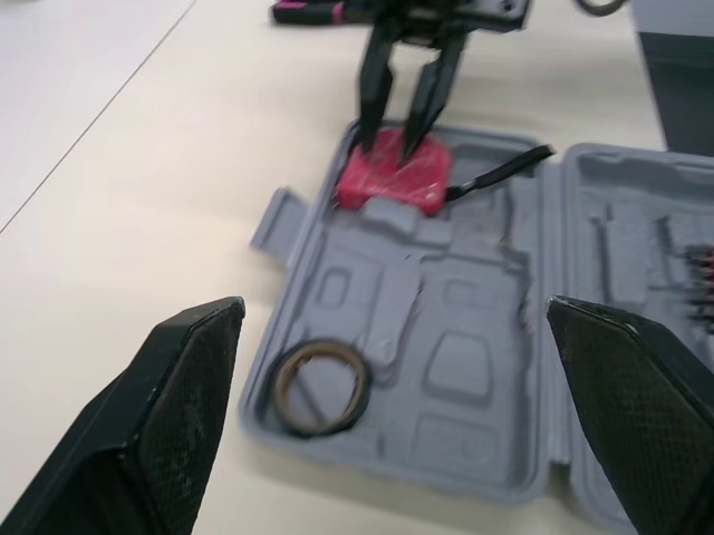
Question: Depth estimate for the spot at (530, 139), please.
Answer: 25.5 cm, roughly.

Question: Is the spot at (241, 308) farther from the camera than the spot at (514, 367)?
Answer: No.

Question: Which of the spot at (360, 482) and the spot at (698, 322) is at the front, depth-wise?
Answer: The closer one is the spot at (360, 482).

Question: closer to camera: the spot at (619, 262) or the spot at (187, 414)?
Answer: The spot at (187, 414) is the nearer one.

Question: What's the length of the vector from the spot at (619, 262) to the spot at (187, 414)?
Answer: It's about 20.9 cm.

Question: Length of the straight line joining the spot at (360, 482) and the spot at (514, 367)?
Answer: Approximately 8.0 cm.

